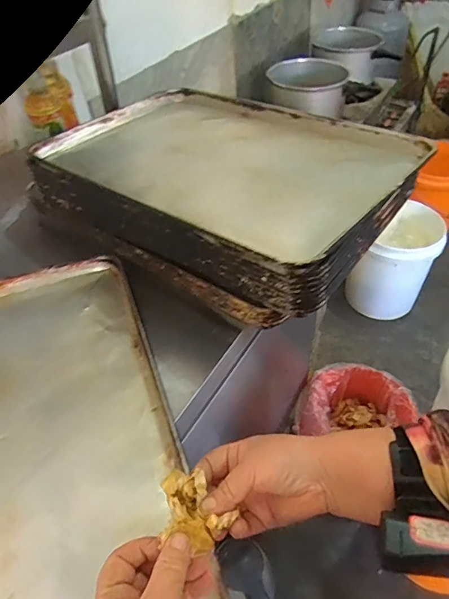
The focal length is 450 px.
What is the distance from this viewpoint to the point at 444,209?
1.934 meters

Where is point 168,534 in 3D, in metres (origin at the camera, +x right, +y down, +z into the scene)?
(-0.041, 0.172, 0.330)

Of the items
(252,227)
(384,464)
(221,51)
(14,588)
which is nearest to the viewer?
(384,464)

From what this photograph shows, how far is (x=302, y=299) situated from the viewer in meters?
0.585

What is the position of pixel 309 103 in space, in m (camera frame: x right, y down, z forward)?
(0.351, -0.805, 1.849)

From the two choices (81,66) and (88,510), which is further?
(81,66)

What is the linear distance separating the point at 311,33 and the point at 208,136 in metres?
1.856

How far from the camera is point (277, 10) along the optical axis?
1.958 meters

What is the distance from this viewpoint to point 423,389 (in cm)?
152.4

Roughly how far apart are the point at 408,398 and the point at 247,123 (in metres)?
0.813

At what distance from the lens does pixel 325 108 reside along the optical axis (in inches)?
73.09

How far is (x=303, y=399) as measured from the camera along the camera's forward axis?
1.244 m

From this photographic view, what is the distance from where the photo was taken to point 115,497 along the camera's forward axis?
0.518m

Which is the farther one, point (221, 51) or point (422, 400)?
point (221, 51)

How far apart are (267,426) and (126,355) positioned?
80.8cm

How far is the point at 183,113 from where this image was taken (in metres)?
0.943

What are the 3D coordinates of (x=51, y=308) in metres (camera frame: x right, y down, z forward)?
(-0.284, 0.014, 0.737)

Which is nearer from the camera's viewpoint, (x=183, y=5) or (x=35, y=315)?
(x=35, y=315)

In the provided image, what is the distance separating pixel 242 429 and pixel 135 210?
0.870 metres

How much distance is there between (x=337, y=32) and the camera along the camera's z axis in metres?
2.036

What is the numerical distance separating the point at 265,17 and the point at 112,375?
1.831m

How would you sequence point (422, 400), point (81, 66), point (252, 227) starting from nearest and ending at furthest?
point (252, 227) → point (81, 66) → point (422, 400)
